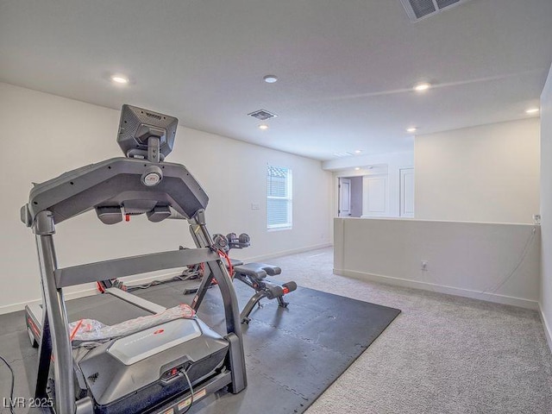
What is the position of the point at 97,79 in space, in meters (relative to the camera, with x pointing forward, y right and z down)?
(2.79, -1.80, -1.29)

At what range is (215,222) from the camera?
191 inches

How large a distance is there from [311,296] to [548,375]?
2141mm

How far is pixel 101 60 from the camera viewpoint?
7.92ft

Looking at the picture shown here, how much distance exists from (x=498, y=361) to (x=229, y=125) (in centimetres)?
411

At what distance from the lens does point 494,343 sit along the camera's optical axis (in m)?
2.31

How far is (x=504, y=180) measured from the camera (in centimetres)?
416

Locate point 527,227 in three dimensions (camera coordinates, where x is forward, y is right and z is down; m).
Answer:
(3.13, 2.86, 0.23)

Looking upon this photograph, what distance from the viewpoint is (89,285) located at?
11.5 ft

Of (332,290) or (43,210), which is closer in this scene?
(43,210)

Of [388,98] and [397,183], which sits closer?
[388,98]

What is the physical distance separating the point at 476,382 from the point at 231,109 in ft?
11.8

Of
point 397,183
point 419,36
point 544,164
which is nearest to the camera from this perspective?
point 419,36

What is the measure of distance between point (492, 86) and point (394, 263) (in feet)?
8.00

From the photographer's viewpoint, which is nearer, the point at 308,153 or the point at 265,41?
the point at 265,41

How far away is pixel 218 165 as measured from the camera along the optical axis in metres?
4.96

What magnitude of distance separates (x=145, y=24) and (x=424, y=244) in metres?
3.92

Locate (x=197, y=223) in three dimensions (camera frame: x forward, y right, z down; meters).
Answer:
(1.76, -0.51, 0.11)

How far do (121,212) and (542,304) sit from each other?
3.86 meters

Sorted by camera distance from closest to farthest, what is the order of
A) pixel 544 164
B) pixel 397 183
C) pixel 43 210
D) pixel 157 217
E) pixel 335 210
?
pixel 43 210 → pixel 157 217 → pixel 544 164 → pixel 397 183 → pixel 335 210

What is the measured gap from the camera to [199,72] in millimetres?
2654

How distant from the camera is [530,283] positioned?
10.1 feet

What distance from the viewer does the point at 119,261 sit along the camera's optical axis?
1.31 metres
